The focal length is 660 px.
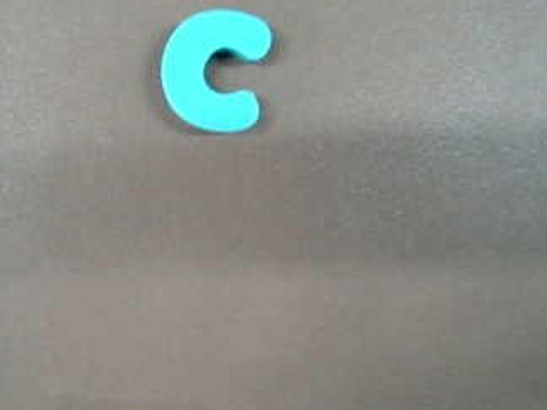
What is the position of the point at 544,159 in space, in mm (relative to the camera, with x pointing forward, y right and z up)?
(155, 59, 10)

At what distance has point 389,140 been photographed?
0.494 ft

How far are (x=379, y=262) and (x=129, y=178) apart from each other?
0.195 feet

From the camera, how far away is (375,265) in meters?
0.152

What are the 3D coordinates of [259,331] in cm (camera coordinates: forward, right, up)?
(15.0, -0.3, -2.9)

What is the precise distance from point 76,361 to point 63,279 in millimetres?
20

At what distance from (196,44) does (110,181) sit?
35mm

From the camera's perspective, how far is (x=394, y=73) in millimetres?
149

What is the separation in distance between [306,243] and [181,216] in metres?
0.029

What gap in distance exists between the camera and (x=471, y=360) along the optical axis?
0.157 meters

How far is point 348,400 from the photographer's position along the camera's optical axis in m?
0.154

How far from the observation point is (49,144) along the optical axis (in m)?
0.141

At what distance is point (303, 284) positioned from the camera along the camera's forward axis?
0.151 m

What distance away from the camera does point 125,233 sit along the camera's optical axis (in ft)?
0.476

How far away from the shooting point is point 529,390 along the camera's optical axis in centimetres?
15.9

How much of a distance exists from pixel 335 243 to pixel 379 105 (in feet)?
0.104

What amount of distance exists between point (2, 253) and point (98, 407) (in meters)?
0.043

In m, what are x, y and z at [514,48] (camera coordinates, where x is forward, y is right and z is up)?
(0.152, 0.051, 0.033)
